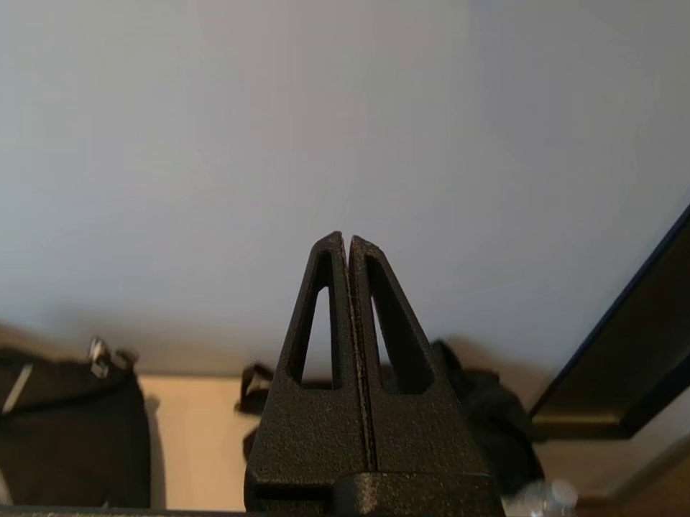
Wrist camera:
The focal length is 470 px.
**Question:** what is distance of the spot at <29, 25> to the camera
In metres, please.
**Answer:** ~0.445 metres

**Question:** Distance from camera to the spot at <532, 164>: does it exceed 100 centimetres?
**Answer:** no

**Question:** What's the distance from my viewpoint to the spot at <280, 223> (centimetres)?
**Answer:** ~64.2 centimetres

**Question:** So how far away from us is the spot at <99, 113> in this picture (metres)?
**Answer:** ~0.514 metres

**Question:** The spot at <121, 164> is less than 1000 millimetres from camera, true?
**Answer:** yes

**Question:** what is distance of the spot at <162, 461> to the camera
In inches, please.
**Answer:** ~29.6 inches

